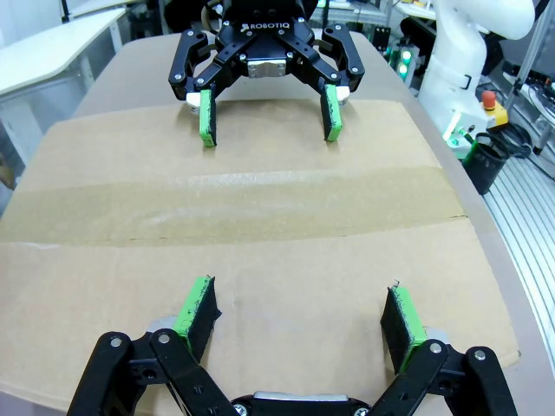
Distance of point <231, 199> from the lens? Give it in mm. about 190 millimetres
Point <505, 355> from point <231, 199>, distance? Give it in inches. about 7.2 inches
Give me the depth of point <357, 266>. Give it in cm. about 16.2 centimetres
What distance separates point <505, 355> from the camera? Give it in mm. about 123 millimetres
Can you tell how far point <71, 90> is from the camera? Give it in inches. about 40.3 inches
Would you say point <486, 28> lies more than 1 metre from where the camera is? no
